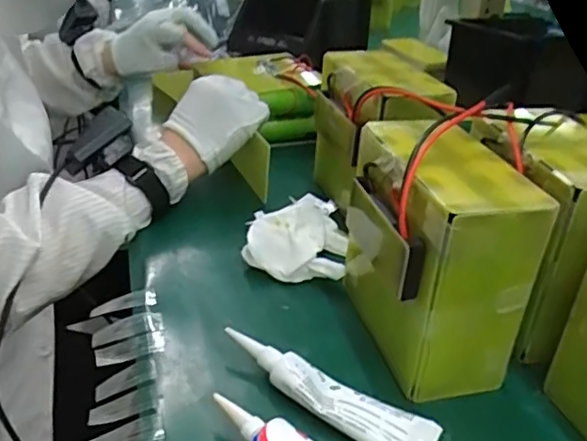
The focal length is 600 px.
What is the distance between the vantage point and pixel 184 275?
0.539m

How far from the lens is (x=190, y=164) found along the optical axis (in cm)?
61.6

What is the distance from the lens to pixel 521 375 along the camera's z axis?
0.434m

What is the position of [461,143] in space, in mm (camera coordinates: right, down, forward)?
(117, -53, 416)

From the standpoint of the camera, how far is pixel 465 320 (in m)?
0.376

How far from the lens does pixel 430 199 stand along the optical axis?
1.176 ft

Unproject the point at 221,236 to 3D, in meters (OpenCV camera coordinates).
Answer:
(-0.075, 0.017, 0.627)

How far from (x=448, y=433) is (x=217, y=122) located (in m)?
0.377

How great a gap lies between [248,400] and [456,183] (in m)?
0.205

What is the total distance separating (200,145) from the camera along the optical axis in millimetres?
614

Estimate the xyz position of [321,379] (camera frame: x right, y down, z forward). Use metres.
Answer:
(0.019, 0.107, 0.403)

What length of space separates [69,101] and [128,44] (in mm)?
140

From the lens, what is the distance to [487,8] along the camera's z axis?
104.8 cm

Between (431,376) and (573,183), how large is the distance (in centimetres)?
15.4

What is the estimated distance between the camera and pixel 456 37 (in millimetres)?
906

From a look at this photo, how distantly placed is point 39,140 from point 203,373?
452mm

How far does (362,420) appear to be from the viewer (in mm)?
373

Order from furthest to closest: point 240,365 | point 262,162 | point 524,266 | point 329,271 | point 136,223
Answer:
point 262,162 → point 136,223 → point 329,271 → point 240,365 → point 524,266

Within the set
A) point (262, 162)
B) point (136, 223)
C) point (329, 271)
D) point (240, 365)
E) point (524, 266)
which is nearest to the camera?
point (524, 266)

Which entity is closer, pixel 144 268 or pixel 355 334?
pixel 355 334

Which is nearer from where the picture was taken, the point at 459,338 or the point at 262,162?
the point at 459,338

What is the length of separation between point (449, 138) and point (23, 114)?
47.7cm

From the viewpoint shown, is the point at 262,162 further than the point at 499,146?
Yes
